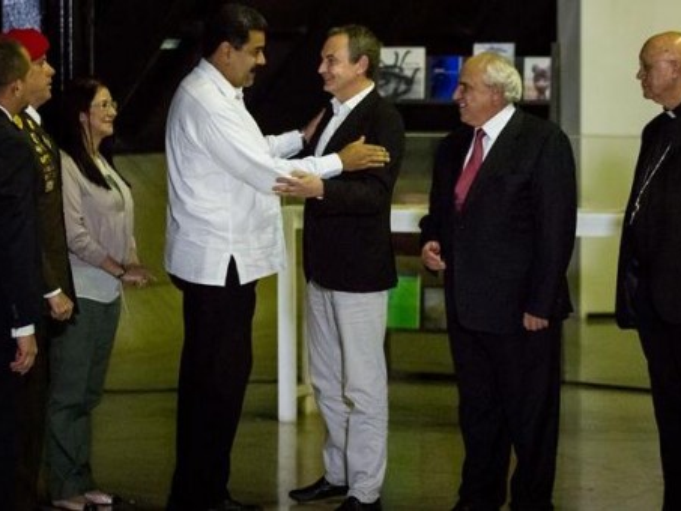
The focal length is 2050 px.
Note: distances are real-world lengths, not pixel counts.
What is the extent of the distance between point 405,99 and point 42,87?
549 cm

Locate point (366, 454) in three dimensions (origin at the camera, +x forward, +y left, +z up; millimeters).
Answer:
(6734, -84, -656)

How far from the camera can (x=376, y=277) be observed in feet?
21.9

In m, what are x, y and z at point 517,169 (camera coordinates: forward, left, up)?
(6.44, -0.56, 0.27)

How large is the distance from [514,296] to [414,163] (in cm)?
281

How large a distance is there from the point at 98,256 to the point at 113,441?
5.89 feet

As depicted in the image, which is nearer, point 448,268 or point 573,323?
point 448,268

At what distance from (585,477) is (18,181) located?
2.78 m

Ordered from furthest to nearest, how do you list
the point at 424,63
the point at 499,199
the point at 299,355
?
the point at 424,63 > the point at 299,355 > the point at 499,199

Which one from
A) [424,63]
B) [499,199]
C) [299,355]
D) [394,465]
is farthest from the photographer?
[424,63]

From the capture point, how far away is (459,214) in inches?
257

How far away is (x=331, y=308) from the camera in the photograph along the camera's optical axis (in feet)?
22.3

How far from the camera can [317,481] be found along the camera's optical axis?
280 inches

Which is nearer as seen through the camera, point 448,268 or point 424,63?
point 448,268

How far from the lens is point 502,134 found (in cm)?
649

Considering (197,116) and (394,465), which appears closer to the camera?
(197,116)

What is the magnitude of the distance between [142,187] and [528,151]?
5982mm

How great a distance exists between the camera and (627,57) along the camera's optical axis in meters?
11.8

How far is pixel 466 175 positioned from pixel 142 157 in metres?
6.04

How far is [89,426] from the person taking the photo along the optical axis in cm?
692

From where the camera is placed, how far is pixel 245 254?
6.49 m

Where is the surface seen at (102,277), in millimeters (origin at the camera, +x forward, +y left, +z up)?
(6826, 790, -73)

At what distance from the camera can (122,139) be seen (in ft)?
40.7
